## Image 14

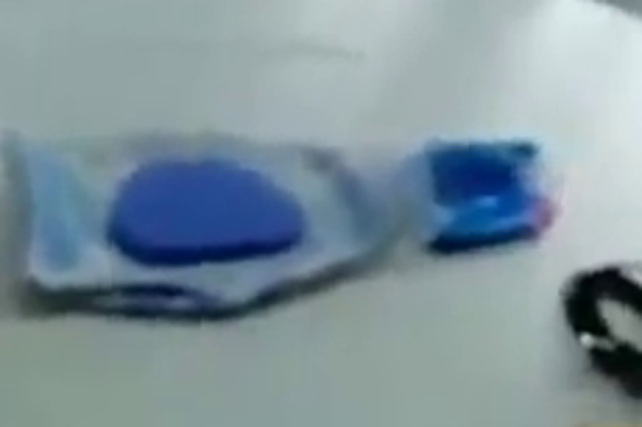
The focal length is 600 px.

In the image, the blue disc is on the left.
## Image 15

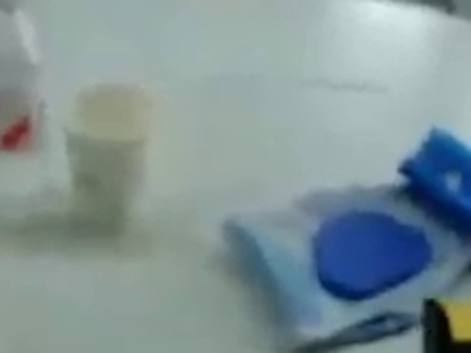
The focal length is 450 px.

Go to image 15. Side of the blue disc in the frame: right.
